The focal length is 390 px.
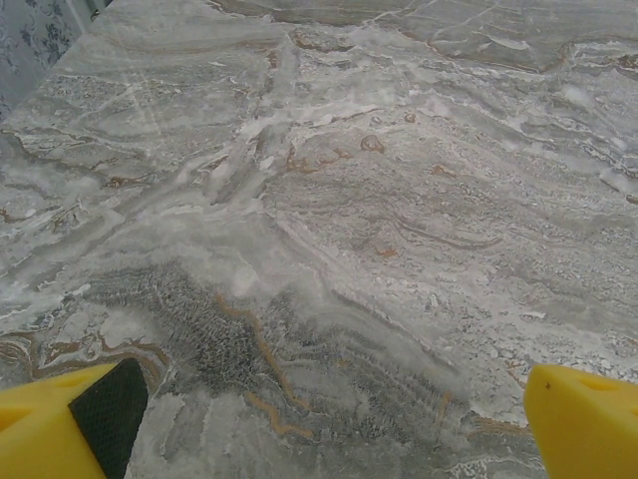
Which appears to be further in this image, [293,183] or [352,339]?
[293,183]

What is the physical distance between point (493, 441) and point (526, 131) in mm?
176

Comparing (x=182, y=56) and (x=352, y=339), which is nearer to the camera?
(x=352, y=339)

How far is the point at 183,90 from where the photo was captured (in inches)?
10.42

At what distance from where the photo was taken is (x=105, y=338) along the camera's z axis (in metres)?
0.161

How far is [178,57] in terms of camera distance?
29.1 centimetres

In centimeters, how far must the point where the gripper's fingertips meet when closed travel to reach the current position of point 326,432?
5.7

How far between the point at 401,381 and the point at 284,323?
2.04 inches

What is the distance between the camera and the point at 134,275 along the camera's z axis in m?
0.179

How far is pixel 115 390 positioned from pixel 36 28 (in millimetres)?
398

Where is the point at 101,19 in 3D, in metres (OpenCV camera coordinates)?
(-0.190, -0.188, 0.330)

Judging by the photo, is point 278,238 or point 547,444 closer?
point 547,444

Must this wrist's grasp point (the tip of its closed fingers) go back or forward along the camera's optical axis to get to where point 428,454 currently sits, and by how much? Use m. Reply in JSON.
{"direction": "forward", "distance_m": 0.041}

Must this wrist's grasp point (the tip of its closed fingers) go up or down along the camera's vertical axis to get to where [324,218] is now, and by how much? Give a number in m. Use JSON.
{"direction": "up", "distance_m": 0.046}

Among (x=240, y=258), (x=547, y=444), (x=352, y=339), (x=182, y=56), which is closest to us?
(x=547, y=444)

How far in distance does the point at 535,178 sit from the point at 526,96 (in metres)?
0.076

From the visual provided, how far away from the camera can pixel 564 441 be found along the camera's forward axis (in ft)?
0.256

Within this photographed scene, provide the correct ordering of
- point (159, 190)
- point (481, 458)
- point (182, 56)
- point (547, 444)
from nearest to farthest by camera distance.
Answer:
point (547, 444) < point (481, 458) < point (159, 190) < point (182, 56)

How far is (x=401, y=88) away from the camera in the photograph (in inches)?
10.20

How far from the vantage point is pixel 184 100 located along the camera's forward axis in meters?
0.258

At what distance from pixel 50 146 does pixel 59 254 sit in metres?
0.089

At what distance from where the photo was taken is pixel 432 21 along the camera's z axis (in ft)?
1.022

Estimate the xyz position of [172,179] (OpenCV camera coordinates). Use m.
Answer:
(-0.083, -0.034, 0.215)

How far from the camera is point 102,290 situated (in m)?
0.175

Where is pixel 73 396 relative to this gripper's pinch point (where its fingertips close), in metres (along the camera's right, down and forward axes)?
(-0.048, -0.006, -0.020)

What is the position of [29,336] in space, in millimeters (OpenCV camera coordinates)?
(-124, 41, 163)

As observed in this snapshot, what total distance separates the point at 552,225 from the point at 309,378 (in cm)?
13.8
